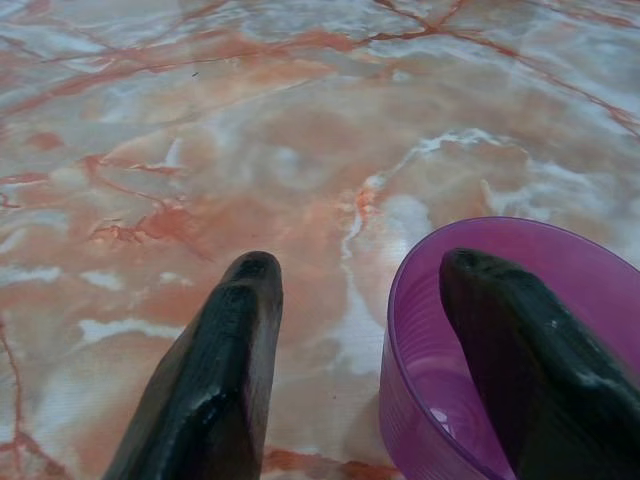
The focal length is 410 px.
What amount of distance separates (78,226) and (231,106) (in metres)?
0.14

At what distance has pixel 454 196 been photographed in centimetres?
24.5

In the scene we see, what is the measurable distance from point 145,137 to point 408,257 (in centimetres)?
23.6

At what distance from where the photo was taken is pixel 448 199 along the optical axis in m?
0.24

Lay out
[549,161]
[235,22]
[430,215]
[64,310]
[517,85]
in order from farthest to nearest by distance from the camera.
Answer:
[235,22], [517,85], [549,161], [430,215], [64,310]

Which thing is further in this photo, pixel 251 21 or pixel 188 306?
pixel 251 21

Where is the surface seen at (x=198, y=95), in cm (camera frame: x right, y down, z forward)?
(-9.5, -11.0, 31.9)

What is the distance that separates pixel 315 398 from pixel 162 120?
228mm

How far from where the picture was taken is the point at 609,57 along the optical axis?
0.39 meters

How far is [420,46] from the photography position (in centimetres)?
39.1

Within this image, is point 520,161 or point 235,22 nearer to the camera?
point 520,161

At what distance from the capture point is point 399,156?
0.27 meters

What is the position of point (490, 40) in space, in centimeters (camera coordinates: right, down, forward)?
(17.5, -19.6, 40.6)

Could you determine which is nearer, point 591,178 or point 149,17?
point 591,178

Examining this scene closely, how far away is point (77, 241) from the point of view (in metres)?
0.22

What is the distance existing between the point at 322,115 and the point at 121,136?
0.14 m

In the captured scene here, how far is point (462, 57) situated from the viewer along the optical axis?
377 millimetres

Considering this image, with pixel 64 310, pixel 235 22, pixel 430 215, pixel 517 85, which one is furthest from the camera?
pixel 235 22

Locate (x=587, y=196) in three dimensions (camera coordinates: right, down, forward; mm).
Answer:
(167, -23, 249)

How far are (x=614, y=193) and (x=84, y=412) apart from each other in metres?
0.31

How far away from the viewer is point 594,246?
107 mm

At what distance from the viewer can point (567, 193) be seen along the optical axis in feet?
0.82

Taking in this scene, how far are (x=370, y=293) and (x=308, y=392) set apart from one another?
5.7 cm
